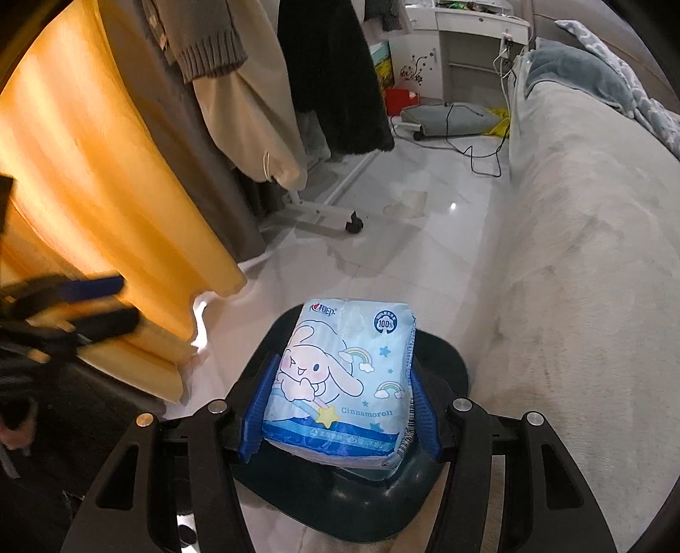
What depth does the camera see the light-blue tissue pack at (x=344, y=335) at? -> ~11.6 cm.
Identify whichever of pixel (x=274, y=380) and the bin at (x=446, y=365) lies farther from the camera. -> The bin at (x=446, y=365).
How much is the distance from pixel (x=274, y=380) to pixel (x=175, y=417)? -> ~67.3 cm.
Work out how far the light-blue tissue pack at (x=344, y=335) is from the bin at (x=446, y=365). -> ~16.5 cm.
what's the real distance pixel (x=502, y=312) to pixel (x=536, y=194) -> ~17.2 cm.
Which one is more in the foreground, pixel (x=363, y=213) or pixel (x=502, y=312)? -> Pixel (x=502, y=312).
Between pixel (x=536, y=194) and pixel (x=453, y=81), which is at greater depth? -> Pixel (x=453, y=81).
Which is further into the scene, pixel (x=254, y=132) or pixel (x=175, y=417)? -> Pixel (x=175, y=417).
